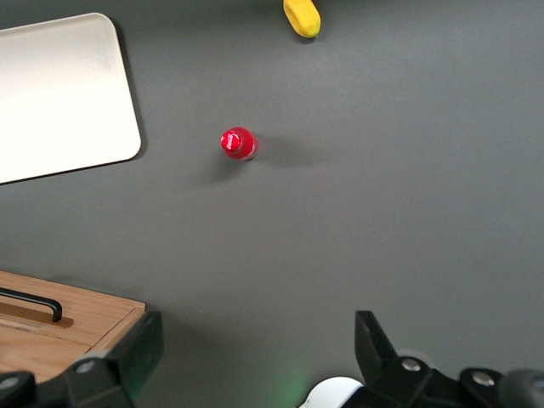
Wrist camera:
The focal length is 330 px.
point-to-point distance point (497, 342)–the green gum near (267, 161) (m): Not in frame
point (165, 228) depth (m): 0.648
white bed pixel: Can't see any white bed
